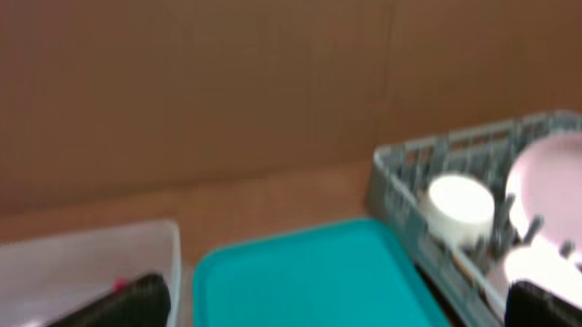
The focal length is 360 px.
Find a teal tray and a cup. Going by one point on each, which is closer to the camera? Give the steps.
Teal tray: pixel (312, 295), depth: about 48.1 cm
Cup: pixel (532, 264), depth: about 43.0 cm
Comparison: 43.0 < 48.1
Closer to the camera: cup
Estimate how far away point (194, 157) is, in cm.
62.2
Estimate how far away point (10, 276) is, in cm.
42.9
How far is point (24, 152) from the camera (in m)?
0.526
